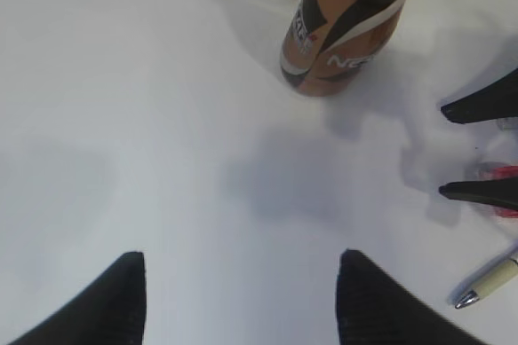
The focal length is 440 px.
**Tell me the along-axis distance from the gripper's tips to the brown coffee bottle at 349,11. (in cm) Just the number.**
14.5

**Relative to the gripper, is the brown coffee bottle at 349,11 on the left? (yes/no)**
No.

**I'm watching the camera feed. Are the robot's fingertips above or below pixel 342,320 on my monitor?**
Above.

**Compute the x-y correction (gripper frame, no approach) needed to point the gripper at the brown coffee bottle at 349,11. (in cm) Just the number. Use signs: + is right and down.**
(5.7, -6.7)

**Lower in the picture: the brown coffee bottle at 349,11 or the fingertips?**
The fingertips.

